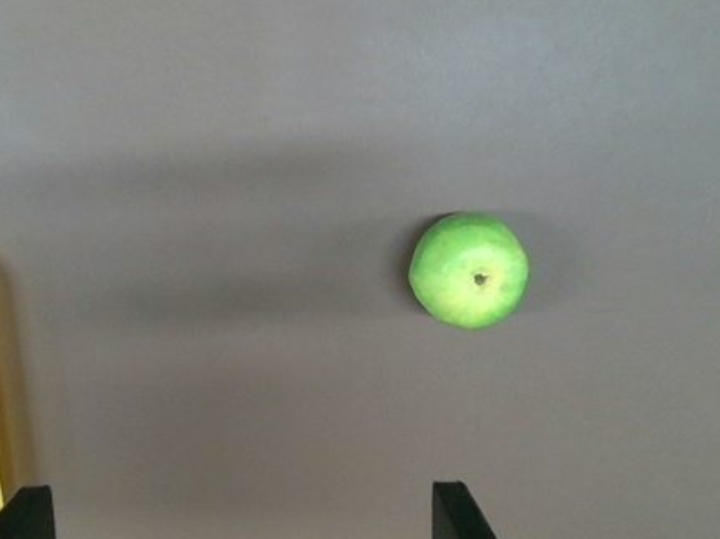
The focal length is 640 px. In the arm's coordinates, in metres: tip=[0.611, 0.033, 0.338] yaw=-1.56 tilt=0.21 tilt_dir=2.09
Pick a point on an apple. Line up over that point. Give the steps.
Apple: at (468, 274)
Spot straight below the gripper: (346, 246)
Gap right in the picture ~ 0.083 m
Gap up in the picture ~ -0.004 m
Picture right, in the arm's axes = (cos(yaw), sin(yaw)) = (cos(-1.56), sin(-1.56)) = (0.011, -1.000)
Picture up, in the arm's axes = (-sin(yaw), cos(yaw)) = (1.000, 0.011)
Move = gap right * picture right + gap up * picture up = 0.083 * (0.011, -1.000) + (-0.004) * (1.000, 0.011) = (-0.003, -0.083) m
Goal = tip + move = (0.611, 0.033) + (-0.003, -0.083) = (0.608, -0.050) m
Length of the move = sqrt((-0.003)**2 + (-0.083)**2) = 0.083 m
Lined up before the move (within 0.02 m)? 0.083 >= 0.02, so no
